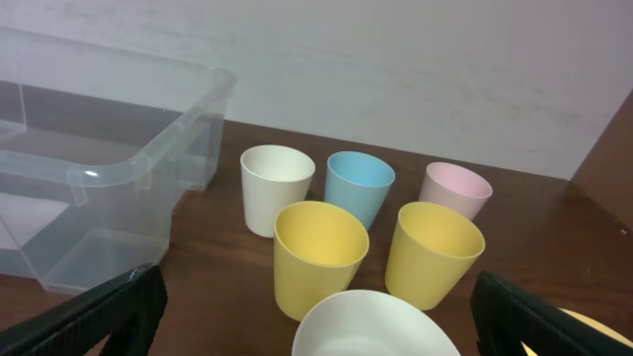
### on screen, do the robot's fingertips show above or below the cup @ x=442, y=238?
below

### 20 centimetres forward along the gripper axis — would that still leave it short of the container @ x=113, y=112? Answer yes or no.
yes

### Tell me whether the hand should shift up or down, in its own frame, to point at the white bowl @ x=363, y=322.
down

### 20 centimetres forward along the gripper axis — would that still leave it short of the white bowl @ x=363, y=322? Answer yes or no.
no

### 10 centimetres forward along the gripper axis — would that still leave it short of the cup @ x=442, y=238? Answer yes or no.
yes

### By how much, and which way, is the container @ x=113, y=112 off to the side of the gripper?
left by 25.8 centimetres

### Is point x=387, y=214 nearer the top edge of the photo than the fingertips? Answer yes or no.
yes

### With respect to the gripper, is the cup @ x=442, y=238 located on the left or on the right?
right

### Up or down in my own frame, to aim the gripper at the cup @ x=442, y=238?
down

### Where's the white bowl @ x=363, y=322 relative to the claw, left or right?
right

